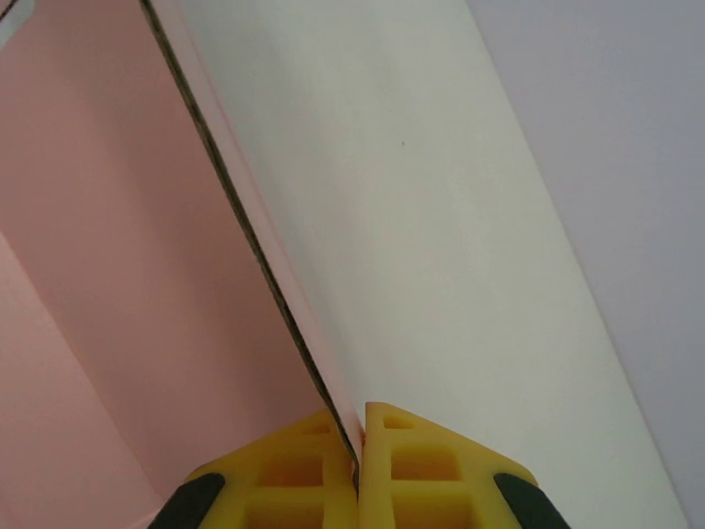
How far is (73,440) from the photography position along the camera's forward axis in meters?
0.126

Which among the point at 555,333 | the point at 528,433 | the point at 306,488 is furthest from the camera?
the point at 555,333

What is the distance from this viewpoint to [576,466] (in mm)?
396

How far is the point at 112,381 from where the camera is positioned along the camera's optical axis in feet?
0.420

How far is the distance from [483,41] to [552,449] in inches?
17.25

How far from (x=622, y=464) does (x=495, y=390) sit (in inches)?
8.73

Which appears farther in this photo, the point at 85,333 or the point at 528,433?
the point at 528,433

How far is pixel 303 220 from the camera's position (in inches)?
10.82

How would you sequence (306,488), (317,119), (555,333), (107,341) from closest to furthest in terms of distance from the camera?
(306,488) < (107,341) < (317,119) < (555,333)

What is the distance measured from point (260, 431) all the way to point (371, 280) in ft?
0.629

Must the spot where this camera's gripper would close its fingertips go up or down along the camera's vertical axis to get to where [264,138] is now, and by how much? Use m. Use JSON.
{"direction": "up", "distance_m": 0.115}

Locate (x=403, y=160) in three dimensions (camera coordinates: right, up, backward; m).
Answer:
(0.040, 0.085, -0.352)

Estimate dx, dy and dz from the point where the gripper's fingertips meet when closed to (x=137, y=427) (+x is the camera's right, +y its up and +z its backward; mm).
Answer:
(-67, -14, -36)

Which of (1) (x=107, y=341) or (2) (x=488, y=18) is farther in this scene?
(2) (x=488, y=18)

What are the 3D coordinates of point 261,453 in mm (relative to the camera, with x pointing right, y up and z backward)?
(-15, -31, -71)

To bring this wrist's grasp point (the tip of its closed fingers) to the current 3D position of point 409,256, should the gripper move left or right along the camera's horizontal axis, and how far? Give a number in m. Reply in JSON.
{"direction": "right", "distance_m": 0.040}

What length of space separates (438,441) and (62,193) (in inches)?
4.49

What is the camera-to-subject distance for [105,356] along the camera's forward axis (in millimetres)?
126

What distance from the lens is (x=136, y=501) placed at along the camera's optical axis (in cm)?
13.1

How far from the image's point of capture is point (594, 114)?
43.3 cm

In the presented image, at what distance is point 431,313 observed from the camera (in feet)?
1.071

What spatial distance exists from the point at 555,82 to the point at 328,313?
14.47 inches

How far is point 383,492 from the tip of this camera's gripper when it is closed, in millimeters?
35

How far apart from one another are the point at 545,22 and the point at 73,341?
0.502m

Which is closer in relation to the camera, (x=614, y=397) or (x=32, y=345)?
(x=32, y=345)

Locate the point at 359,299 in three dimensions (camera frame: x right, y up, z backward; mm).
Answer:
(3, -24, -287)

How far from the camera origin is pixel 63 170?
11.3 cm
